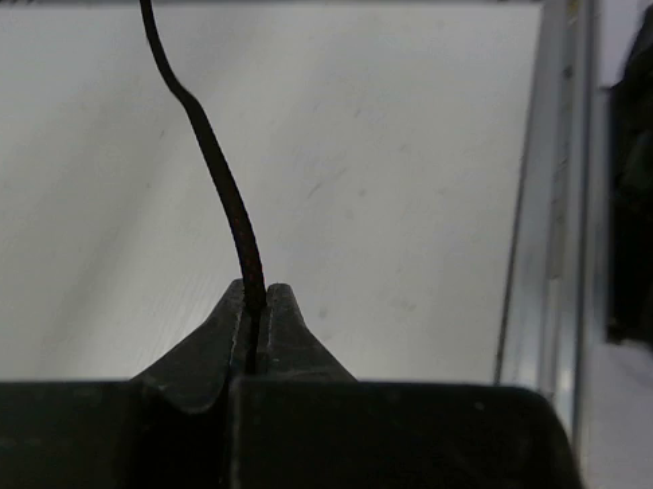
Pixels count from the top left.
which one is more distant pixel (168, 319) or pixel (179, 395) It would be pixel (168, 319).
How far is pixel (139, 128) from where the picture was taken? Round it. Around 47 cm.
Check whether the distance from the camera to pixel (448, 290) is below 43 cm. Yep.
